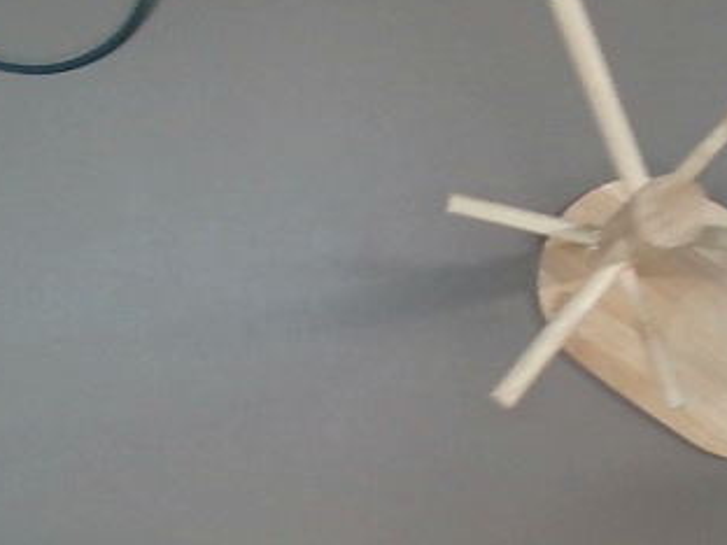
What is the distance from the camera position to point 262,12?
61.5 cm

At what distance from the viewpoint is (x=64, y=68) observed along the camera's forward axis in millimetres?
636

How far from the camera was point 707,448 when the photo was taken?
544mm

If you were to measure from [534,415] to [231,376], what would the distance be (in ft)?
0.658

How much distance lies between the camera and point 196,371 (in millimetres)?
613

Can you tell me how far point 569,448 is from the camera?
568mm

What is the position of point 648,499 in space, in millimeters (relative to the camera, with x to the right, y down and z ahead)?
(185, 147, 557)

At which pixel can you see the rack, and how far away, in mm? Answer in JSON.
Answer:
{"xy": [679, 289], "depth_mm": 551}

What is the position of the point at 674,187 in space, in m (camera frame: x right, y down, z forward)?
(0.101, -0.028, 0.286)

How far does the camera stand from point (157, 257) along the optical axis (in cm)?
62.1

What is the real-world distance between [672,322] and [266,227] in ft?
0.880

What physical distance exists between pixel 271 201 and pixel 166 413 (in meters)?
0.156

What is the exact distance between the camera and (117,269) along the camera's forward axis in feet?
2.050

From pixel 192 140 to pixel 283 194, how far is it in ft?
0.225

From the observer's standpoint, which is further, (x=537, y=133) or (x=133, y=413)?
(x=133, y=413)

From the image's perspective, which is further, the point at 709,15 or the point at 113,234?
the point at 113,234

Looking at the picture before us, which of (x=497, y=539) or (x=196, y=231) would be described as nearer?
(x=497, y=539)

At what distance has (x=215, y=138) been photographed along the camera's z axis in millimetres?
617
